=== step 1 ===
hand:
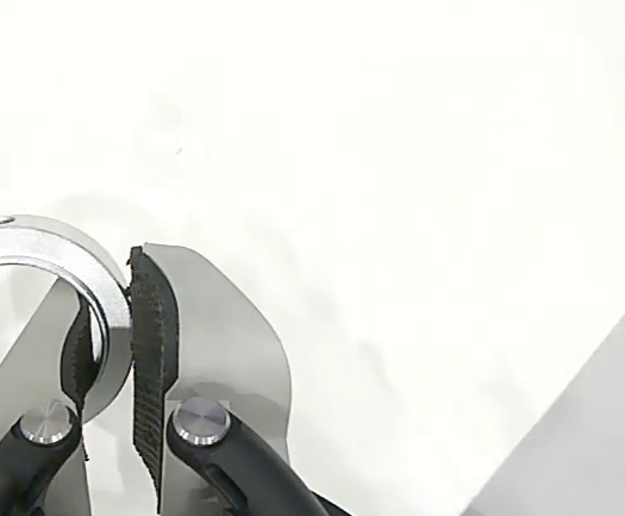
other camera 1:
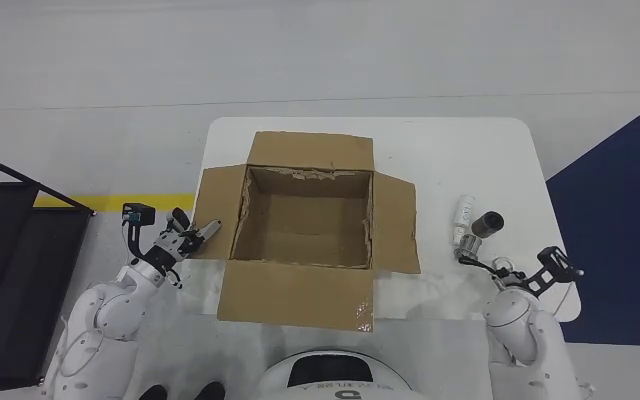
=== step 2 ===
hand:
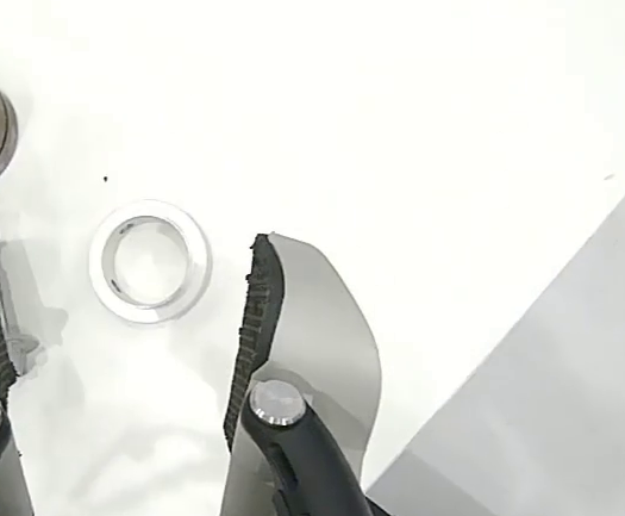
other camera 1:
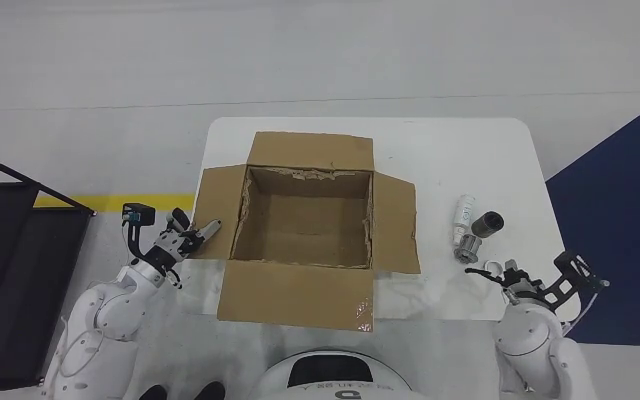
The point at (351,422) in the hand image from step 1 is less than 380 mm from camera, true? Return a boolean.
True
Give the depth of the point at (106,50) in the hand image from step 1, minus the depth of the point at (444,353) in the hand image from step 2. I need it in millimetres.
-69 mm
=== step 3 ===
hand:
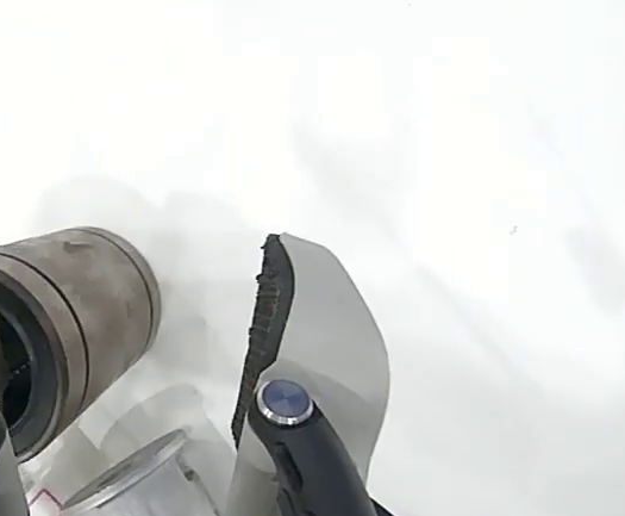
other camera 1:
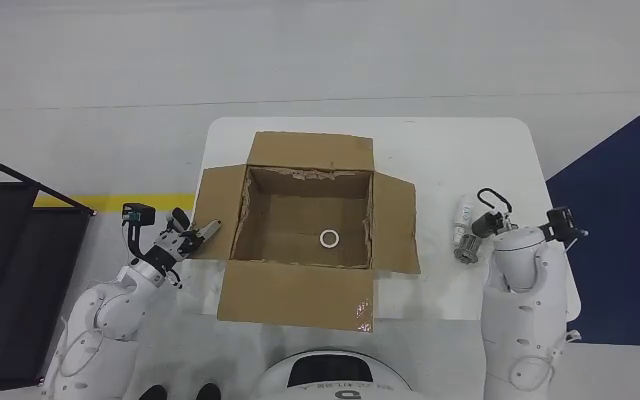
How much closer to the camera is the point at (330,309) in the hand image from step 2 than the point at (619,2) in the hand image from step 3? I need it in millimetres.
53 mm
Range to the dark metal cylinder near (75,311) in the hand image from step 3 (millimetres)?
126 mm
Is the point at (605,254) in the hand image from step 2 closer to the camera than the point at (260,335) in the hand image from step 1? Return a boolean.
False
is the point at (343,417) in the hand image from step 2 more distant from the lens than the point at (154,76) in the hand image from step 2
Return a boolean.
False
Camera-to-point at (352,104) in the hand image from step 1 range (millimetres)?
162 mm
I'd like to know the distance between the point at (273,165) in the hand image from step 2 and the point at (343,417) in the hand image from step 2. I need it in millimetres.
151 mm
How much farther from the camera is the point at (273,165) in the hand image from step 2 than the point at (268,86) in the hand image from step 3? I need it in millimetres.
65 mm
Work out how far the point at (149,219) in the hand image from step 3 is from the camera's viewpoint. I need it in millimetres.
176 mm
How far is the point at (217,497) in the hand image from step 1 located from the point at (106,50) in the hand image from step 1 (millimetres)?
130 mm
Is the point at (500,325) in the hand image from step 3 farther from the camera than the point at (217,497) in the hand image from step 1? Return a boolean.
True
